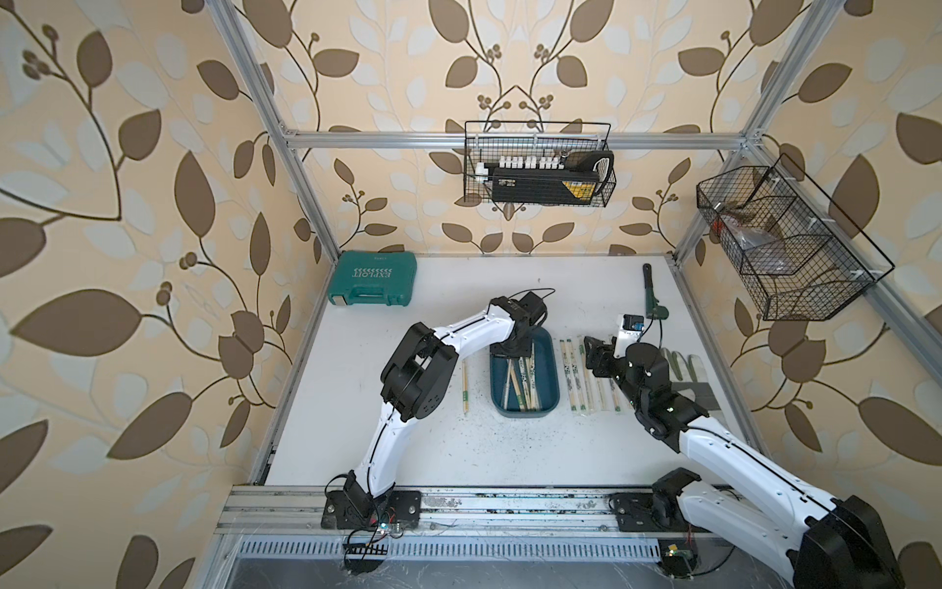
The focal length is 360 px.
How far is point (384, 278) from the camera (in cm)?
110.9
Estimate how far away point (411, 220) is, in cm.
115.0
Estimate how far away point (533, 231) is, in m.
1.183
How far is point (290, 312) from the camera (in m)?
1.010
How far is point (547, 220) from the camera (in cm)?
115.2
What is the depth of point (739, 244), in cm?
73.3
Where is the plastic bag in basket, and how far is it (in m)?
(747, 235), 0.746 m
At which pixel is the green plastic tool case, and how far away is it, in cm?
(386, 278), 111.0 cm
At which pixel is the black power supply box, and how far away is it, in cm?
(510, 186), 85.1 cm
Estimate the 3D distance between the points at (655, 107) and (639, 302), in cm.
53.5
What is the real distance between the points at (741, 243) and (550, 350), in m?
0.477
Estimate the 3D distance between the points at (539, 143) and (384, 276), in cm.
58.9
